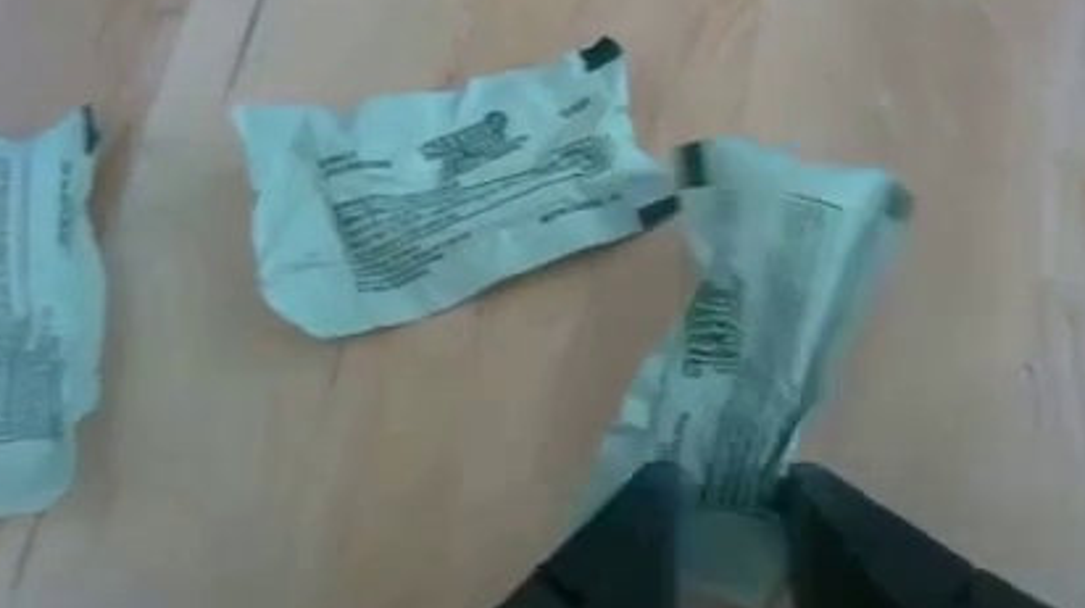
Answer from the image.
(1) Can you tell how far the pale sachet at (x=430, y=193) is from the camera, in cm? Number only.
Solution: 12.0
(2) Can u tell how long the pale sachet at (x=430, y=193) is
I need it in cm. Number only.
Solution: 5.5
